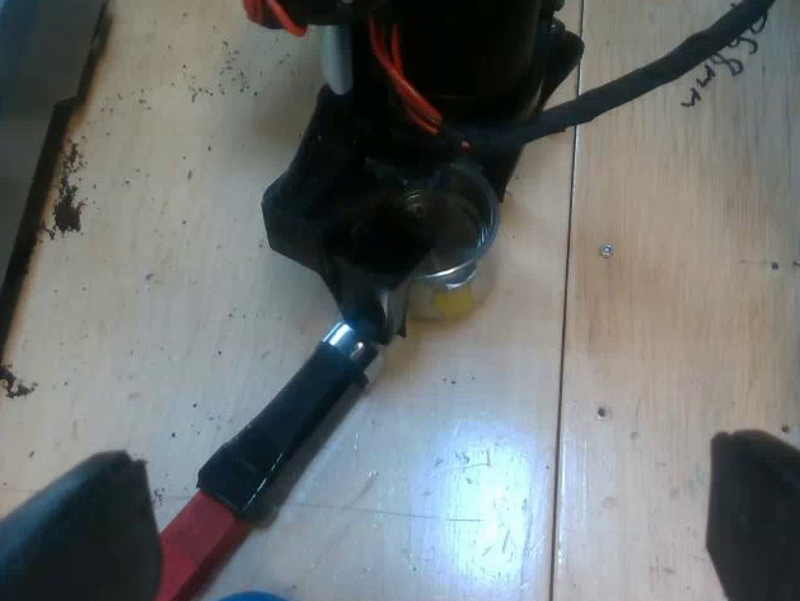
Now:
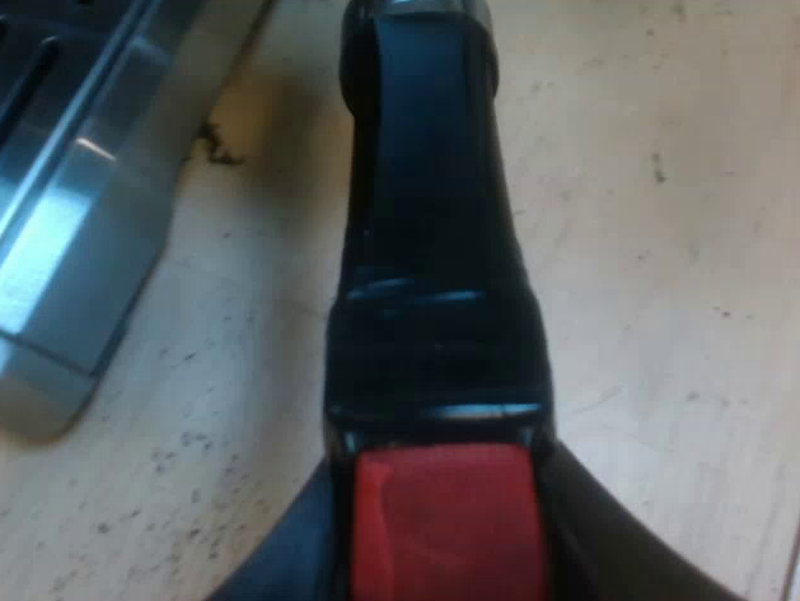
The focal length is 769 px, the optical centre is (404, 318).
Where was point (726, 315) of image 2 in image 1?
[449, 386]
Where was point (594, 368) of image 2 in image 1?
[349, 468]
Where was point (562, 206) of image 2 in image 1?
[296, 338]
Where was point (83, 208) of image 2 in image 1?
out of view
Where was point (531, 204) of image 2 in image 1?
[270, 345]
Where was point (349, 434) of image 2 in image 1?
moved
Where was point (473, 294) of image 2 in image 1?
moved
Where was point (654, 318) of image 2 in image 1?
[390, 409]
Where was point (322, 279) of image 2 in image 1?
hidden
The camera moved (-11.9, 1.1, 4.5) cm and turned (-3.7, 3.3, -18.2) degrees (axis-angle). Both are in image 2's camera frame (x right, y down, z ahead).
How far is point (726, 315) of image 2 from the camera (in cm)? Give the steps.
Same point in image 1: (449, 386)
Lens distortion: small
With the camera's turn undone = (449, 386) rotated by (3.7, -3.3, 18.2) degrees = (390, 341)
Parallax in x = 390 - 726 = -336 px
Pixels from centre = 390 - 404 = -14 px
Depth = (focal length · move right - pixels from centre · move ahead) / parallax = (769 · (-11.9) - (-14) · 4.5) / (-336) = (-9151.1 - (-63)) / (-336) = -9088.1 / (-336) = 27.0 cm
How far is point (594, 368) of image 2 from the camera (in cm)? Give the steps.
Same point in image 1: (349, 468)
Lens distortion: small
With the camera's turn undone = (349, 468) rotated by (3.7, -3.3, 18.2) degrees = (269, 387)
Parallax in x = 269 - 594 = -325 px
Pixels from centre = 269 - 404 = -135 px
Depth = (focal length · move right - pixels from centre · move ahead) / parallax = (769 · (-11.9) - (-135) · 4.5) / (-325) = (-9151.1 - (-607.5)) / (-325) = -8543.6 / (-325) = 26.3 cm
